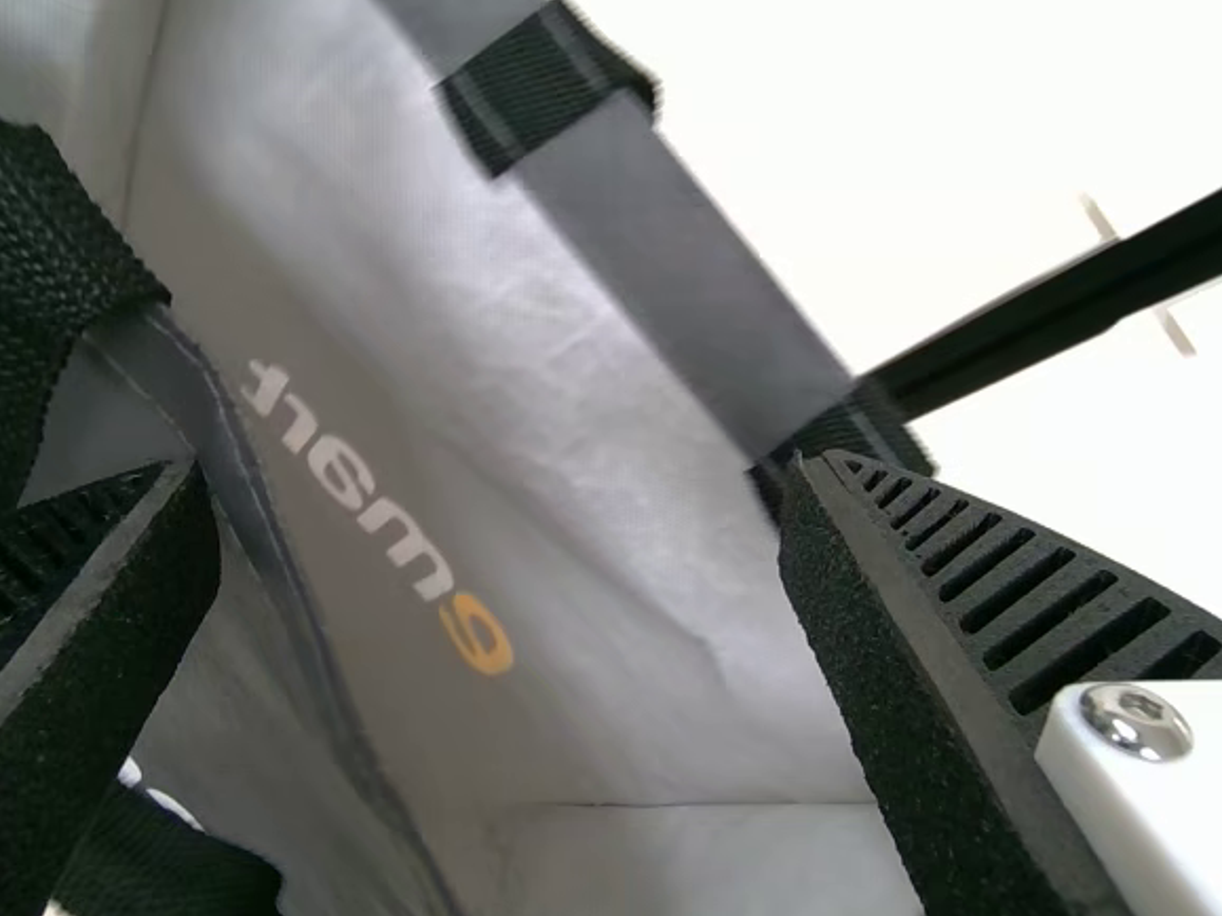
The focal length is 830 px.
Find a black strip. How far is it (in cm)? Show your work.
Pixel: (1066, 309)
Endpoints: (1047, 277), (1079, 343)
Span in the image = sqrt((1079 - 1047)**2 + (343 - 277)**2) = 73 px
Actual span ~ 4.0 cm
Distance = focal length * actual span / span in the image = 830 * 4.0 / 73 = 45.5 cm
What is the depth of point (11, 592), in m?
0.083
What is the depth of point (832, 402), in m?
0.189
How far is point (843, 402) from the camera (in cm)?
18.8
